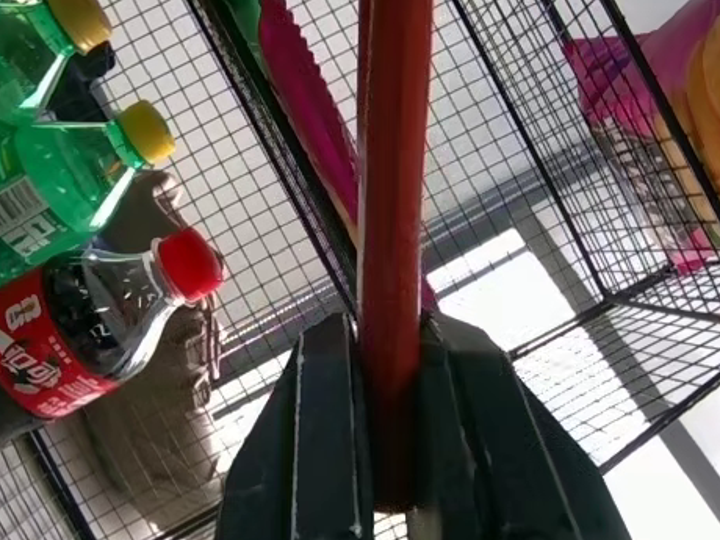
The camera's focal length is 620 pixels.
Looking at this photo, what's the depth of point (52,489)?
About 333 millimetres.
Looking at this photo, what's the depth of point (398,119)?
About 78 millimetres.
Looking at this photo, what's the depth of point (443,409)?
About 74 millimetres.
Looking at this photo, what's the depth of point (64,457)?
About 357 millimetres.
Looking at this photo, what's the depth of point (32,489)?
About 314 millimetres.
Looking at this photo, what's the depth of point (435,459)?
About 68 millimetres.
